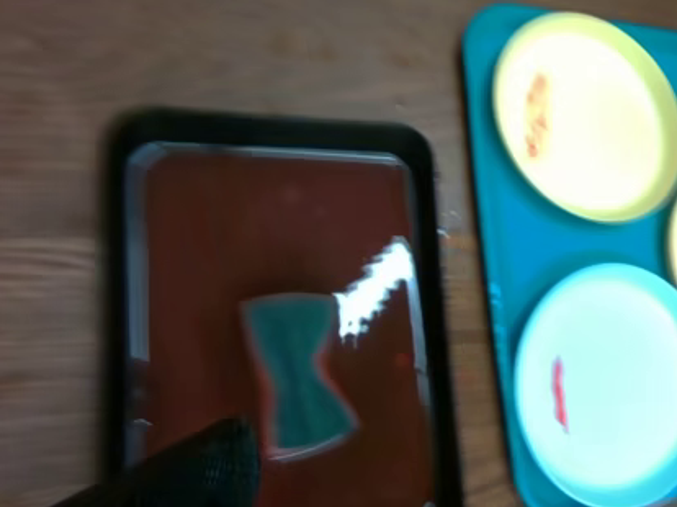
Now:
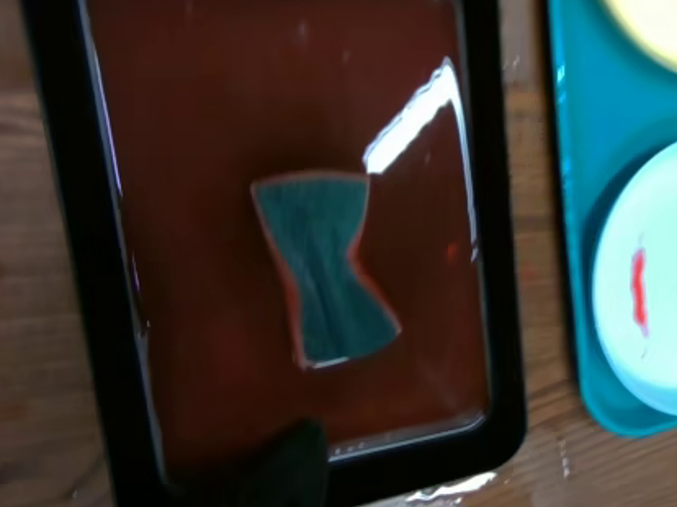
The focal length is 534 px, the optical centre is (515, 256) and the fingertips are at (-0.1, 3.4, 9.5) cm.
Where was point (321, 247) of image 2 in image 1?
[294, 352]
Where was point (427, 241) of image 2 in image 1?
[381, 353]
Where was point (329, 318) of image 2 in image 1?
[298, 410]
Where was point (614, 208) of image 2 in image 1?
[532, 320]
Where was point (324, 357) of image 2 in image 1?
[292, 445]
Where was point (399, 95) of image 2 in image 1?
[362, 239]
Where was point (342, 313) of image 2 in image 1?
[309, 407]
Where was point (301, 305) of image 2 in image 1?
[275, 399]
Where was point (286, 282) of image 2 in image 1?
[263, 380]
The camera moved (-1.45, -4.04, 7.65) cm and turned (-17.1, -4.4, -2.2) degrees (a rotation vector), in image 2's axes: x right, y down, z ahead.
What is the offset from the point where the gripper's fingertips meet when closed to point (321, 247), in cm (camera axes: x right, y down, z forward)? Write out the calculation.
Same point in image 1: (294, 352)
Lens distortion: small
Corrected for the turn = (294, 352) rotated by (17.1, 4.4, 2.2) degrees = (342, 183)
Shift in y = 183 - 247 = -64 px
Pixels from centre = 183 - 256 = -73 px
Depth = (focal length × move down - pixels from centre × move ahead) / shift = (534 × (-4.04) - (-73) × 7.65) / (-64) = (-2157.36 - (-558.45)) / (-64) = -1598.91 / (-64) = 25.0 cm
Right of the camera = (x - centre x) × depth / focal length = (321 - 515) × 25.0 / 534 = -9.1 cm
Down from the camera = (y - centre y) × depth / focal length = (247 - 256) × 25.0 / 534 = -0.4 cm
From the fingertips = (right, down, depth) - fingertips = (-9.1, -0.4, 25.0) - (-0.1, 3.4, 9.5) = (-9.0, -3.8, 15.5) cm
Would closing now pinch that exact spot? no
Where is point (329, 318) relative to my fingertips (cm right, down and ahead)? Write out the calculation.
Same point in image 1: (298, 410)
Lens distortion: small
Corrected for the turn = (298, 410) rotated by (17.1, 4.4, 2.2) degrees = (349, 238)
Shift in y = 238 - 318 = -80 px
Pixels from centre = 238 - 256 = -18 px
Depth = (focal length × move down - pixels from centre × move ahead) / shift = (534 × (-4.04) - (-18) × 7.65) / (-80) = (-2157.36 - (-137.7)) / (-80) = -2019.66 / (-80) = 25.2 cm
Right of the camera = (x - centre x) × depth / focal length = (329 - 515) × 25.2 / 534 = -8.8 cm
Down from the camera = (y - centre y) × depth / focal length = (318 - 256) × 25.2 / 534 = 2.9 cm
From the fingertips = (right, down, depth) - fingertips = (-8.8, 2.9, 25.2) - (-0.1, 3.4, 9.5) = (-8.7, -0.5, 15.7) cm
Would closing now pinch that exact spot? no
